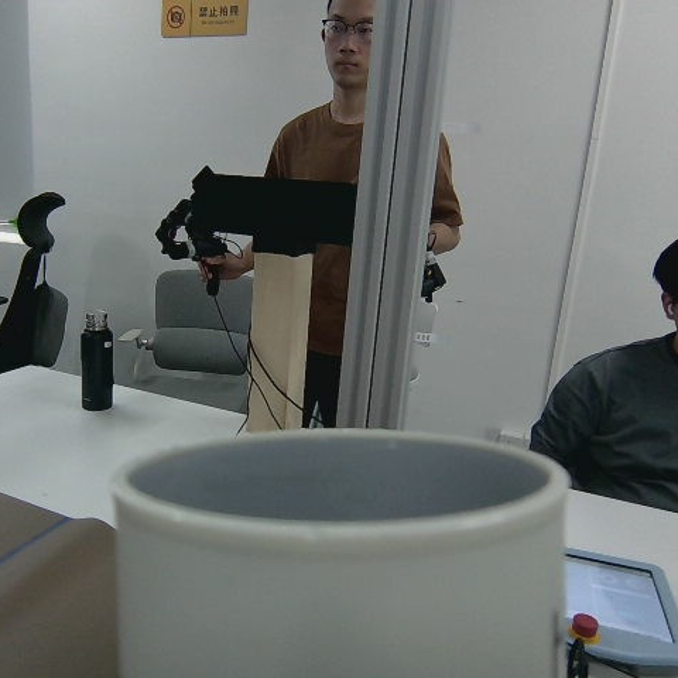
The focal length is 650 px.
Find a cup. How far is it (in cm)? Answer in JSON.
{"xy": [317, 554], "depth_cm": 10.4}
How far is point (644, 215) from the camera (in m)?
2.156
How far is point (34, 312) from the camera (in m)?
2.489
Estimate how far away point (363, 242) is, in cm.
57.8
